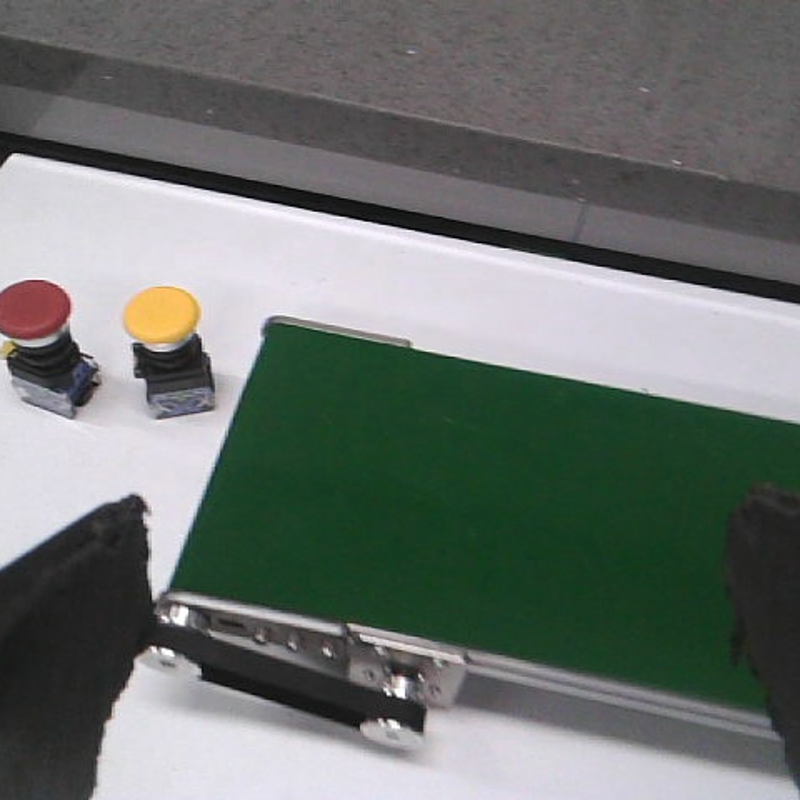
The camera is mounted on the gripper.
Prompt: Suppose a half-photo thumbnail must include the yellow button @ (162, 315). Which half, right or left, should it show?
Response: Left

Prompt: Suppose the yellow button @ (162, 315) is moved to where the red button @ (32, 309) now sits. Which way does it go in the image, left or right?
Response: Left

Prompt: Looking at this photo's reflection in a mirror, which side of the picture is the red button @ (32, 309) on, right or left?
Response: Right

